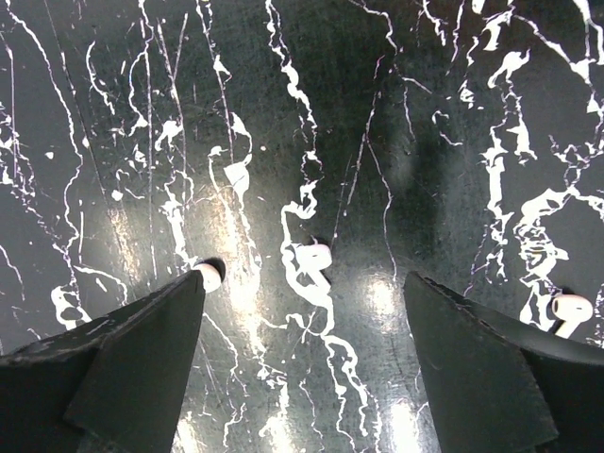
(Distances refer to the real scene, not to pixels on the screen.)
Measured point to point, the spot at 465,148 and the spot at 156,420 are 19 cm apart.
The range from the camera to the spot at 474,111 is 20 cm.
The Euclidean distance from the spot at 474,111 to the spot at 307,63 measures 9 cm.
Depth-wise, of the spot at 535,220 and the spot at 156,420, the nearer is the spot at 156,420.
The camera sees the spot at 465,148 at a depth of 20 cm.
